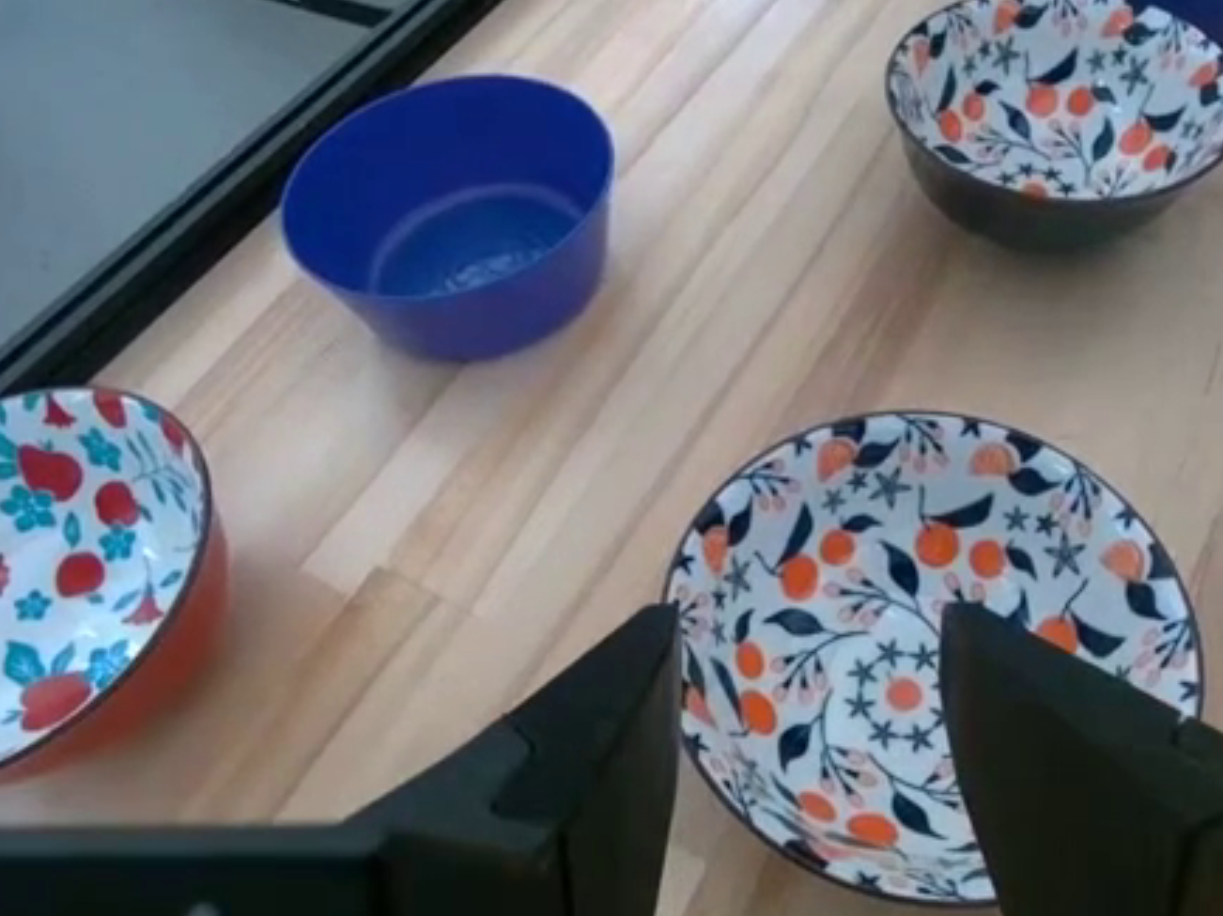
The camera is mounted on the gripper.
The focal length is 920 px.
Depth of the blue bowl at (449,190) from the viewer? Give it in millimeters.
Approximately 374 mm.
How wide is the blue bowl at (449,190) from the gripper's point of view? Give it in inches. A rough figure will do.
Approximately 5 in.
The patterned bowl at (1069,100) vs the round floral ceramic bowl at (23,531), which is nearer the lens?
The round floral ceramic bowl.
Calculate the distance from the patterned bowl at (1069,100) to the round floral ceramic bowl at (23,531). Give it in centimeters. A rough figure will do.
Approximately 39 cm.
